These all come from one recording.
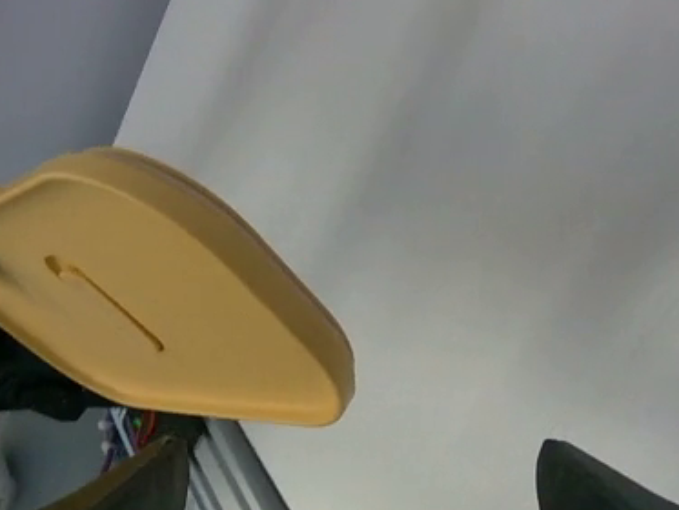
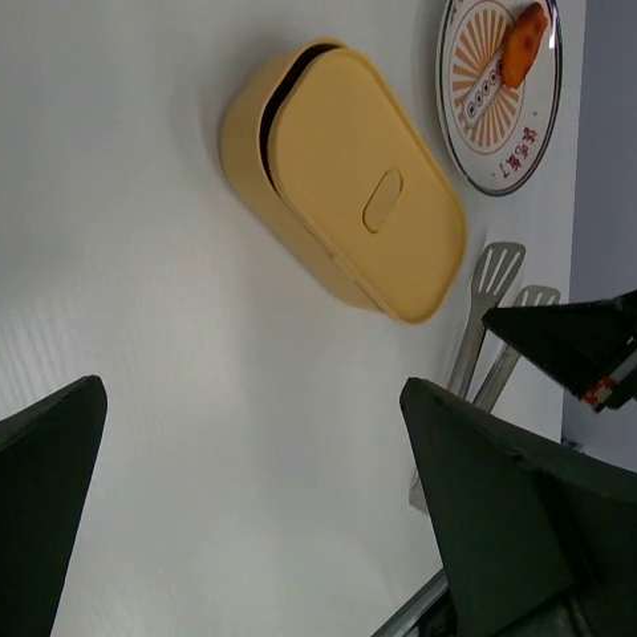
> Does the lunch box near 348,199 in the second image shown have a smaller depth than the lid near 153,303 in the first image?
no
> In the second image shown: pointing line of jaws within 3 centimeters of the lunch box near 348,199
no
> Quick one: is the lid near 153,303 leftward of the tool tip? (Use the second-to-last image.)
yes
